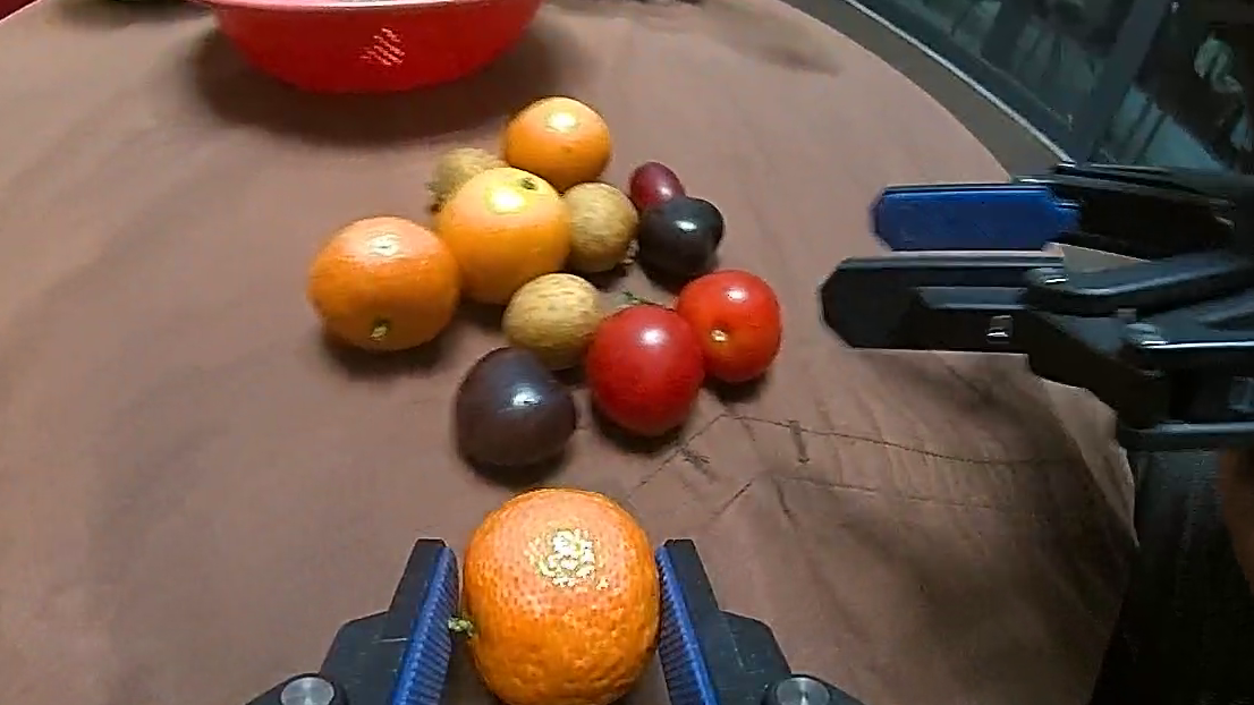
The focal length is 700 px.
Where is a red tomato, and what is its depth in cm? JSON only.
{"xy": [734, 315], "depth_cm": 18.1}
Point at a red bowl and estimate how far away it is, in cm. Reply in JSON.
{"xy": [344, 13], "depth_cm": 21.0}
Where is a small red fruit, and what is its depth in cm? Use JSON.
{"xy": [652, 181], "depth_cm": 23.4}
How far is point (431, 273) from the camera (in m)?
0.172
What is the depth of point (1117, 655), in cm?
15.1
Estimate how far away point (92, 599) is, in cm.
12.9
